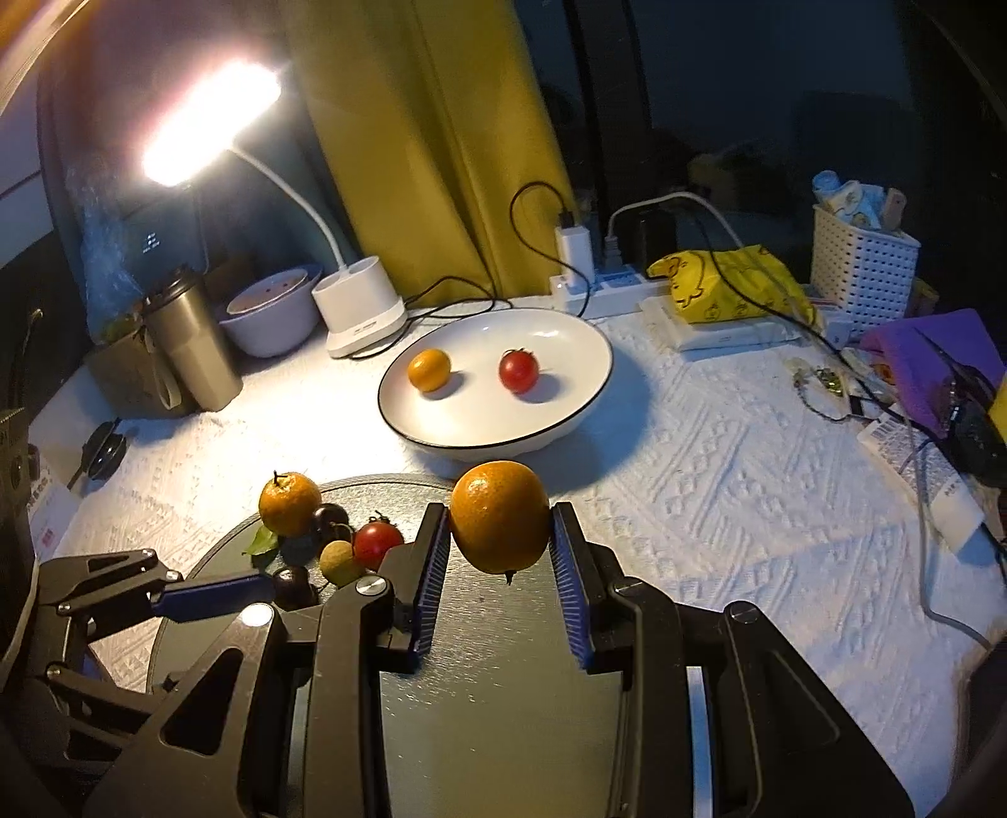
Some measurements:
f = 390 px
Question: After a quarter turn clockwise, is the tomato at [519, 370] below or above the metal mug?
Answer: Below.

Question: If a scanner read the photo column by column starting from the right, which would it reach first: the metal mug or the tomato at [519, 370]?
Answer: The tomato.

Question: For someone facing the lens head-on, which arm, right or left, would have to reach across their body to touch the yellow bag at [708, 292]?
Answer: Right.

